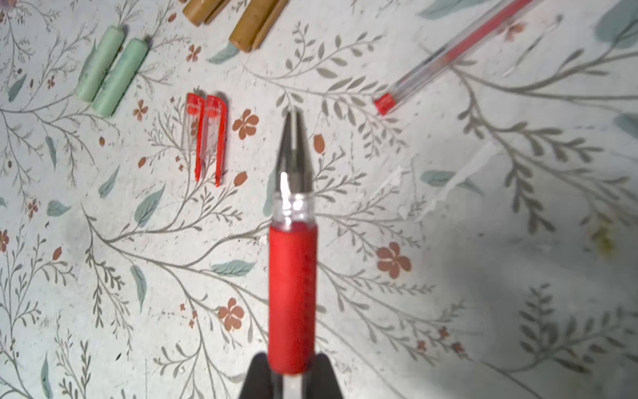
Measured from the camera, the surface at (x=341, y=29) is 18 centimeters away.
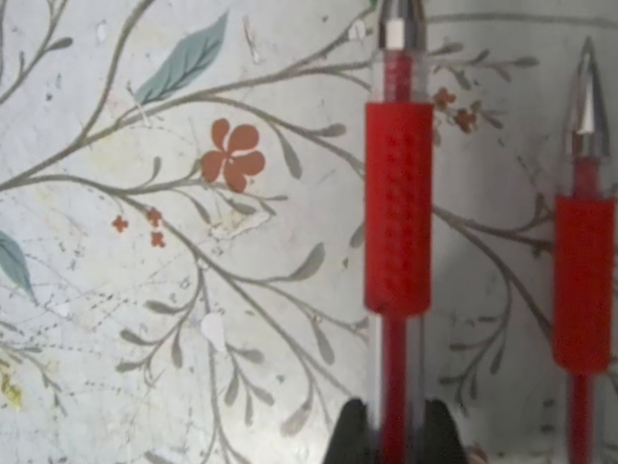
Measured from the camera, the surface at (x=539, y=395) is 10 centimeters away.
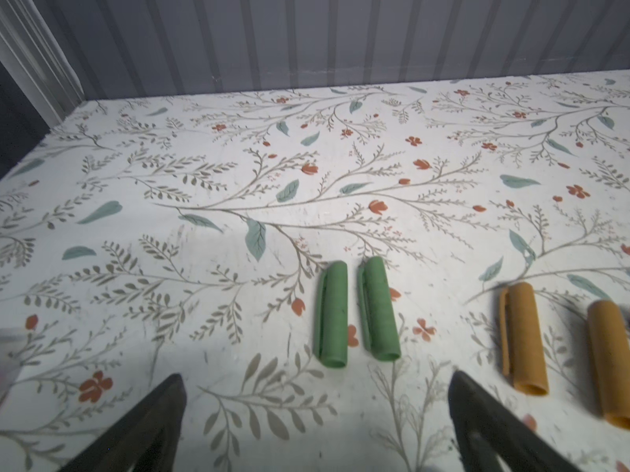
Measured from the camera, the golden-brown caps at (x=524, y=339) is 13 centimeters away.
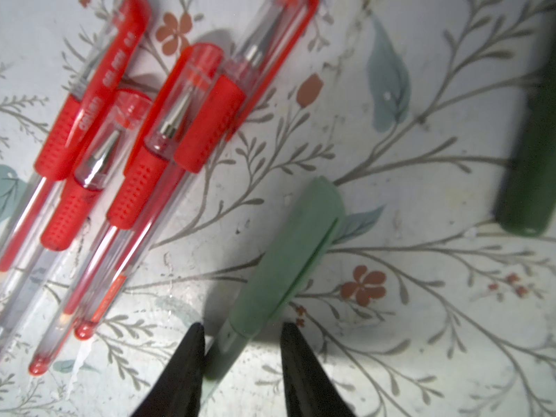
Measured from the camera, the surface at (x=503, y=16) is 8 centimeters away.
